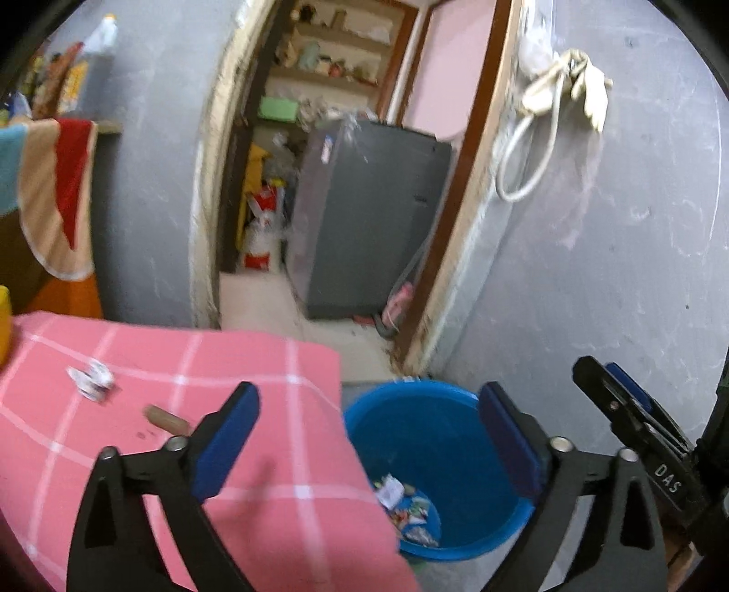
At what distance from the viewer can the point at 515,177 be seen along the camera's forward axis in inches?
27.42

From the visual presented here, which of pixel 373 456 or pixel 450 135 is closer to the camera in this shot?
pixel 373 456

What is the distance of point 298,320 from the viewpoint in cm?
119.4

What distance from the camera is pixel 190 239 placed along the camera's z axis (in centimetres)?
53.1

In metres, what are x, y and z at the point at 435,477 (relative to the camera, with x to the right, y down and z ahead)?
(0.133, 0.327, 0.454)

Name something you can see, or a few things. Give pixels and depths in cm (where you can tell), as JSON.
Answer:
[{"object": "blue bucket", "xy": [438, 437], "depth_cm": 42.8}, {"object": "pink checked cloth", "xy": [191, 364], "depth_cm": 22.2}, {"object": "crumpled white paper", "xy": [93, 377]}, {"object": "striped towel", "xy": [49, 191]}]

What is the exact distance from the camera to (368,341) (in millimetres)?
1183

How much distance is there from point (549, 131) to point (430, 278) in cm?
62.6

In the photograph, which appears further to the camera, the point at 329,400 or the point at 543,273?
the point at 543,273

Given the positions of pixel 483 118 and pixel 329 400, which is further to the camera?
pixel 483 118

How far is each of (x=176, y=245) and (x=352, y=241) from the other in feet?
2.220

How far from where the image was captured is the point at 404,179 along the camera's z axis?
1007mm

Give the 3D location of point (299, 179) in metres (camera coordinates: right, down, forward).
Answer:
(-0.342, -0.652, 1.295)

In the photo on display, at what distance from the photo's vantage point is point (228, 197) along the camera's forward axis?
3.925 ft

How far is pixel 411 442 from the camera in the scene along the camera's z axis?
446mm

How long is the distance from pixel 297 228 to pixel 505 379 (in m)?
1.084

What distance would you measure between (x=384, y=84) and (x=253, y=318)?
1.685 meters

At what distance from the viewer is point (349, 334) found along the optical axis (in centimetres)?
119.3
